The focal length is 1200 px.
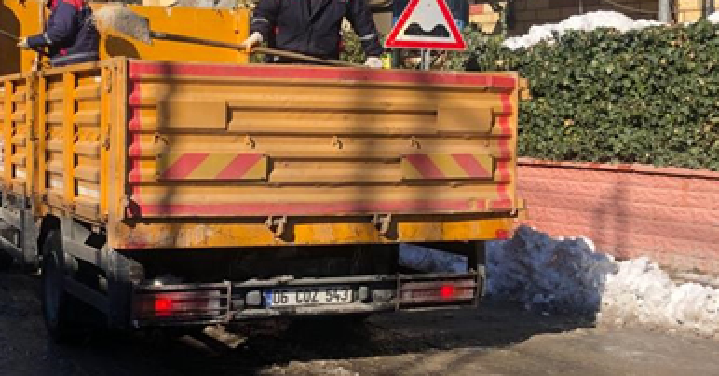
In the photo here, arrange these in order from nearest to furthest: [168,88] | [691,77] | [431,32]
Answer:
[168,88]
[431,32]
[691,77]

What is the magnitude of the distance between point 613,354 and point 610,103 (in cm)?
536

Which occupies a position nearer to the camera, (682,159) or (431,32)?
(431,32)

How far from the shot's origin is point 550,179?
14332mm

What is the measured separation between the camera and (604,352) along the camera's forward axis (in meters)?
8.72

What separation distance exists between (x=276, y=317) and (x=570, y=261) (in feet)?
13.9

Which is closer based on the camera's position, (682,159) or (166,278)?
(166,278)

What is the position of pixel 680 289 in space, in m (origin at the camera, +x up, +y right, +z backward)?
(-0.83, 2.62, -9.97)

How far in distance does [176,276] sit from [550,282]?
455cm

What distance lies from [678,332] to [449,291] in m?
2.64

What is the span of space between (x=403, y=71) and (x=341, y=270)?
136cm

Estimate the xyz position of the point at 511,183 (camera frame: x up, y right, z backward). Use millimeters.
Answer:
(31, 980, -7812)

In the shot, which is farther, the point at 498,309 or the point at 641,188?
the point at 641,188

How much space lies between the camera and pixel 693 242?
1238cm

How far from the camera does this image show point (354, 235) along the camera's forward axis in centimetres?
729

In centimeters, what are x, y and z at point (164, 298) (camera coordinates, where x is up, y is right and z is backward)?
(-64, -113, -692)

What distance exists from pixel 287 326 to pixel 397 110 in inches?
105

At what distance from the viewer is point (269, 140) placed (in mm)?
6929

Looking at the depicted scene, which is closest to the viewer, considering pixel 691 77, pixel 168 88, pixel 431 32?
pixel 168 88

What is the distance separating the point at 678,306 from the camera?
9785mm

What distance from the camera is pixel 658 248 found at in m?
12.8

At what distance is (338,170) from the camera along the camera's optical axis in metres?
7.18

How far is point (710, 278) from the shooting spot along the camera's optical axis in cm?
1192
